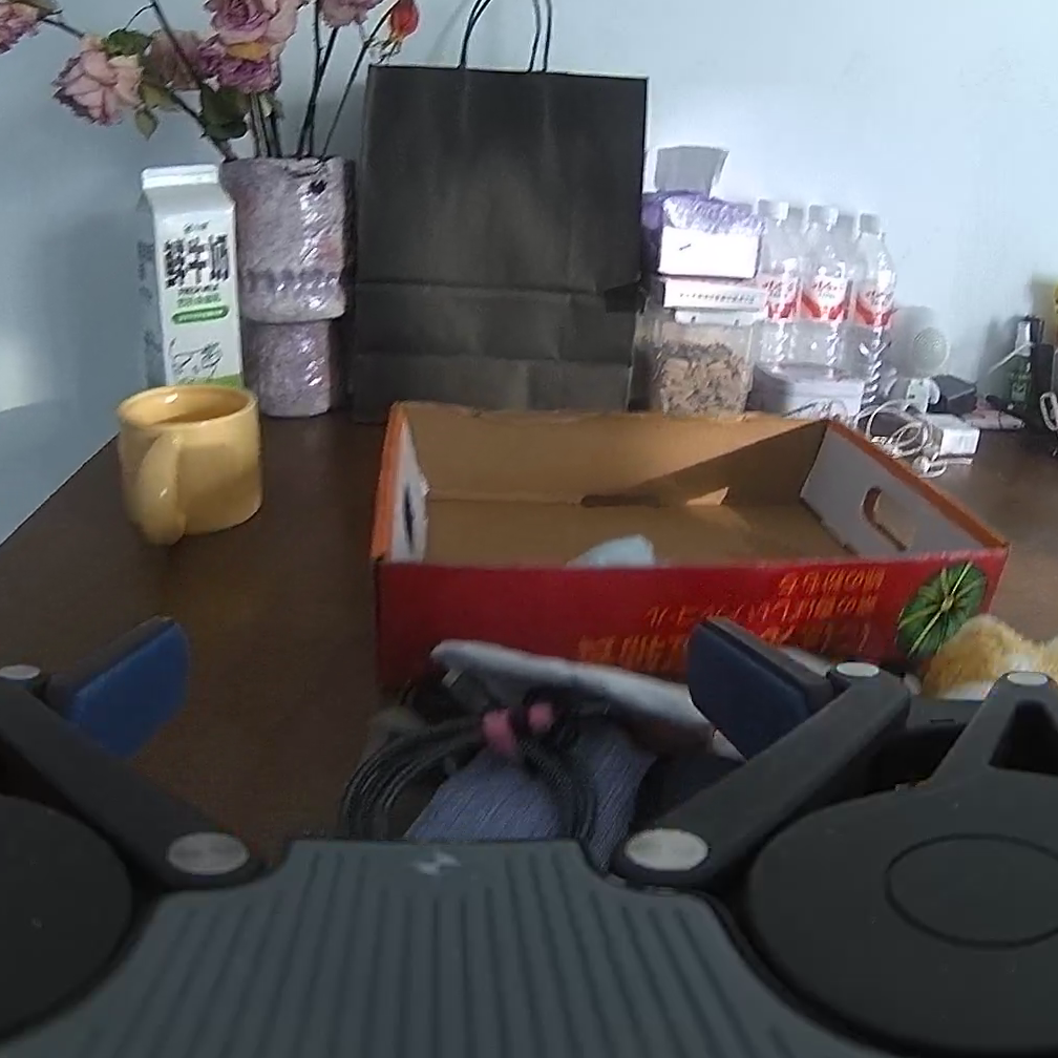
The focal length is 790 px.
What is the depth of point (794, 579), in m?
0.33
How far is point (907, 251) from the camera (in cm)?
77.3
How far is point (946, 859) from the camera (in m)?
0.05
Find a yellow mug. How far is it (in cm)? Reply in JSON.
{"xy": [190, 463], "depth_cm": 47.0}
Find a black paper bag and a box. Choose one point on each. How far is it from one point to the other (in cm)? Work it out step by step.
Black paper bag: at (499, 188), depth ≈ 67.1 cm
Box: at (779, 525), depth ≈ 52.5 cm
Offset in the image plane ≈ 34.1 cm
Depth offset = 67.1 − 52.5 = 14.6 cm
Total distance = √(offset in the image plane² + depth offset²) = √(34.1² + 14.6²) = 37.1 cm
